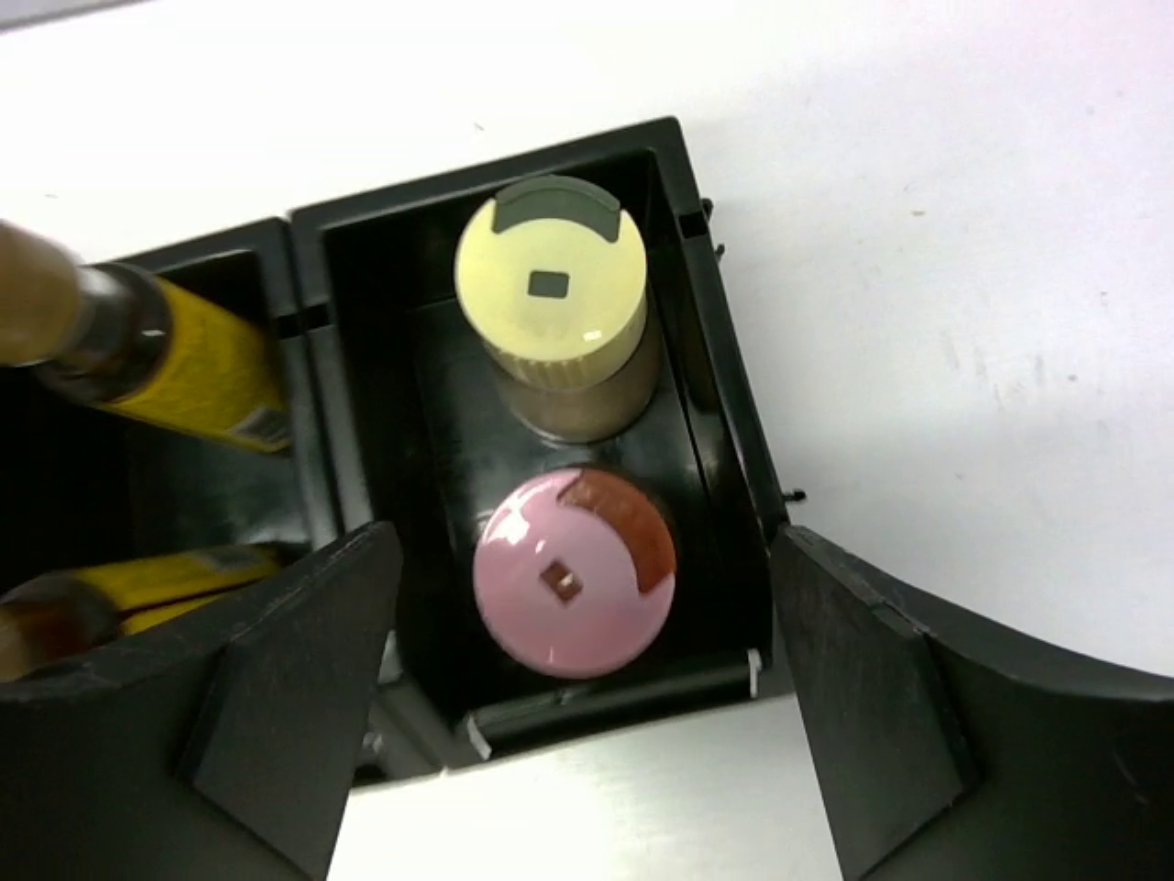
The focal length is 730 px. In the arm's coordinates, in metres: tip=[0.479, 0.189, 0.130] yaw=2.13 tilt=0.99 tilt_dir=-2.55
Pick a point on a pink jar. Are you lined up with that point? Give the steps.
Pink jar: pixel (573, 591)
Where the gripper would land if lowered vertically: (586, 537)
Offset right in the image ≈ -0.003 m
Offset up in the image ≈ -0.012 m
Image right, in the arm's axes = (cos(yaw), sin(yaw)) = (cos(2.13), sin(2.13)) = (-0.531, 0.848)
Image up, in the arm's axes = (-sin(yaw), cos(yaw)) = (-0.848, -0.531)
Move = offset right × image right + offset up × image up = -0.003 × (-0.531, 0.848) + (-0.012) × (-0.848, -0.531) = (0.012, 0.004) m
Goal = tip + move = (0.479, 0.189) + (0.012, 0.004) = (0.491, 0.193) m
Length of the move = √(0.012² + 0.004²) = 0.013 m
Lined up (within 0.02 m)? 0.013 < 0.02, so yes
